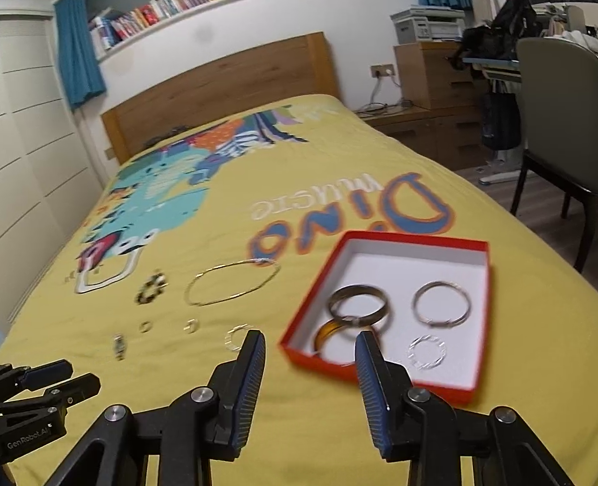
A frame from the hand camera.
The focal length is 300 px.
Prompt: Say the depth of point 378,12. (Unit: centimeters)
Response: Its depth is about 146.4 cm.

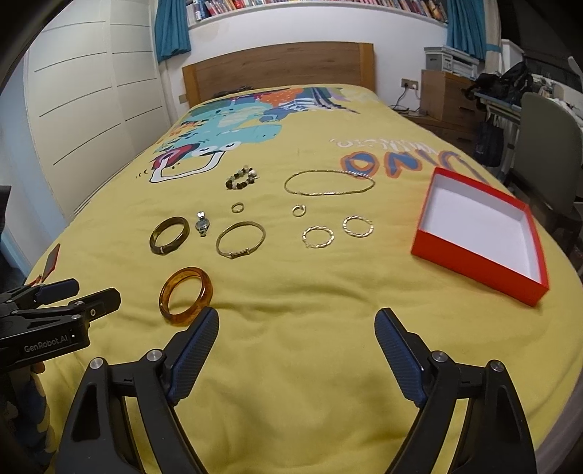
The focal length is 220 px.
Prompt: Say the depth of point 384,380. (Unit: centimeters)
Response: Its depth is about 14.6 cm.

